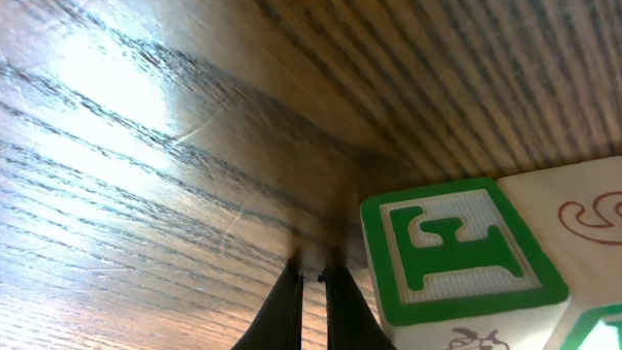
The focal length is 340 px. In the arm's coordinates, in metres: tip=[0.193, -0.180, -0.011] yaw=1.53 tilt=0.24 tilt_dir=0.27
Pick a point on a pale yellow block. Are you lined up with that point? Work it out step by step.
Pale yellow block: pixel (575, 200)
Spot straight below the gripper: (308, 277)
Gap right in the image ≈ 0.051 m
Gap up in the image ≈ 0.040 m
Image right, in the arm's axes = (cos(yaw), sin(yaw)) = (cos(1.53), sin(1.53)) = (0.041, 0.999)
Image up, in the arm's axes = (-sin(yaw), cos(yaw)) = (-0.999, 0.041)
Move = gap right × image right + gap up × image up = 0.051 × (0.041, 0.999) + 0.040 × (-0.999, 0.041) = (-0.038, 0.053) m
Goal = tip + move = (0.193, -0.180) + (-0.038, 0.053) = (0.155, -0.127) m
Length of the move = √((-0.038)² + 0.053²) = 0.065 m
Lined up (within 0.02 m)? 0.065 ≥ 0.02, so no
